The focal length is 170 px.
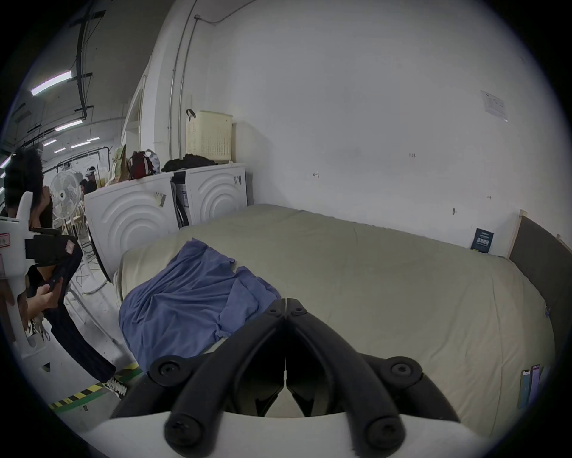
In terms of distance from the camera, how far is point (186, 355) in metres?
0.24

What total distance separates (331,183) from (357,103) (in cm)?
59.4

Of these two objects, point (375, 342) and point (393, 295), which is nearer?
point (375, 342)

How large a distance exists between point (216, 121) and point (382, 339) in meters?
1.71

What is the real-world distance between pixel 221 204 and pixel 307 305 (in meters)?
1.06

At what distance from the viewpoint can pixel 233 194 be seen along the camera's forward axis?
1.31 m

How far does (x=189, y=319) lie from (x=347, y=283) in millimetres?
457

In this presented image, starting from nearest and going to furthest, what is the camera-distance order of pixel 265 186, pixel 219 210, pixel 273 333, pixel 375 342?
1. pixel 273 333
2. pixel 375 342
3. pixel 219 210
4. pixel 265 186

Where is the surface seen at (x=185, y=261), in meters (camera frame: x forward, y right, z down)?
(0.543, -0.369, 0.120)

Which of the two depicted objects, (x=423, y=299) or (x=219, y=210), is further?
(x=219, y=210)

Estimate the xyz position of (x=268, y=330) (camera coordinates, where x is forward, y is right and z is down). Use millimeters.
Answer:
(73, -9, 50)

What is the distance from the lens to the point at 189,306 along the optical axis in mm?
380

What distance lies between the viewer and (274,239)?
76.1 centimetres

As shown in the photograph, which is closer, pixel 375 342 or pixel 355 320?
pixel 375 342

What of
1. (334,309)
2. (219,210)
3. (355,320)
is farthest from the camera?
(219,210)

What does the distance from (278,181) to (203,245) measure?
0.91m

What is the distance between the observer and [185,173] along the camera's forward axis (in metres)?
0.92

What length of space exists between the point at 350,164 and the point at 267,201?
0.78m

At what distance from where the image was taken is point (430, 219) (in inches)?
31.91

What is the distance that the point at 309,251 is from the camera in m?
0.66

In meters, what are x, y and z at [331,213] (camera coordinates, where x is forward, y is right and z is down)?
(1.198, 0.327, -0.113)

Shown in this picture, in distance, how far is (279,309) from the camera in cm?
9.4

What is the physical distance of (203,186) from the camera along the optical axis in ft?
3.45
